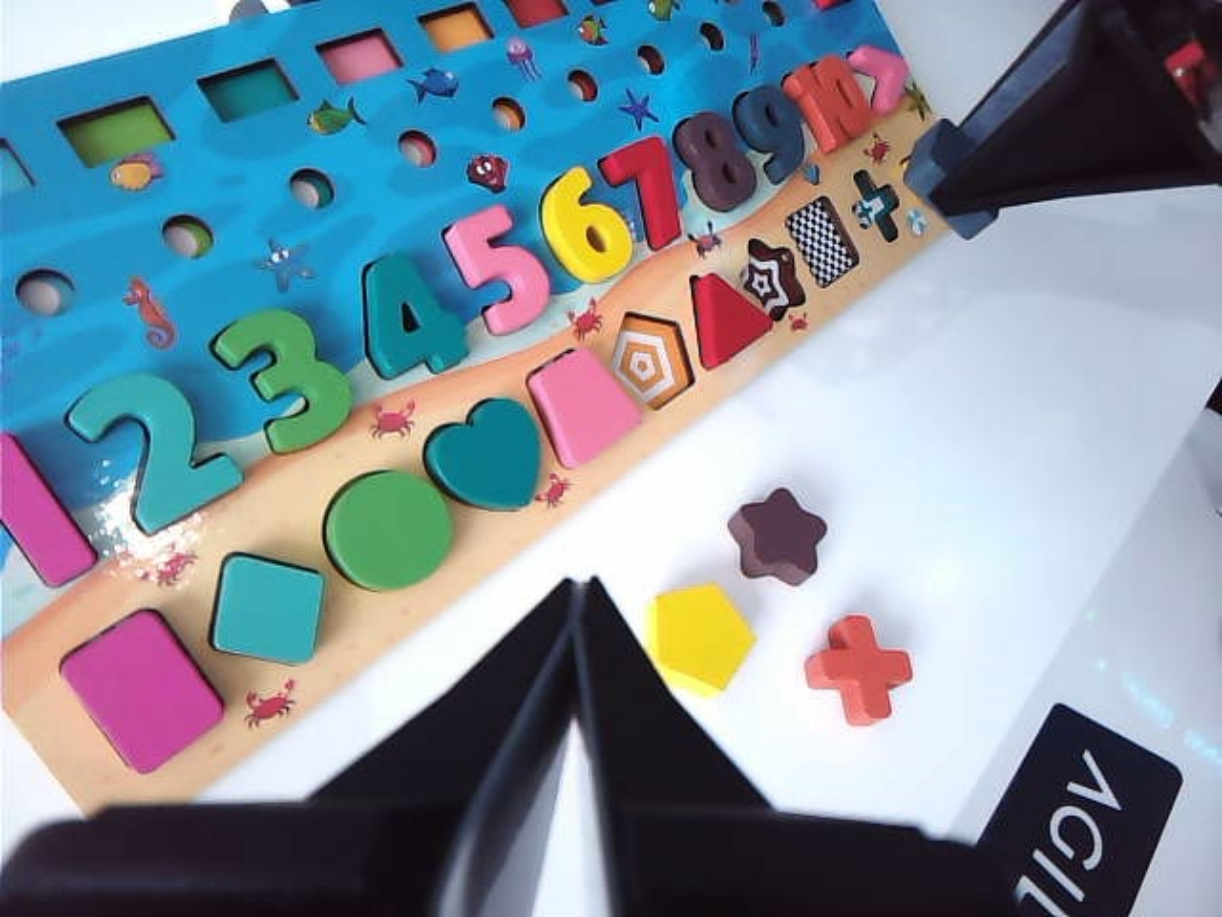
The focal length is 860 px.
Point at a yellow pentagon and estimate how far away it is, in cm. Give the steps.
Pixel: (697, 635)
Opposite edges: (665, 592), (729, 683)
Size in the image = √((729 − 665)² + (683 − 592)²) = 111 px
Actual size ≈ 3.5 cm
Depth = focal length × actual size / size in the image = 860 × 3.5 / 111 = 27.1 cm
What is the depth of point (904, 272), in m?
0.42
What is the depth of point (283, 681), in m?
0.23
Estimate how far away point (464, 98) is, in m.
0.29
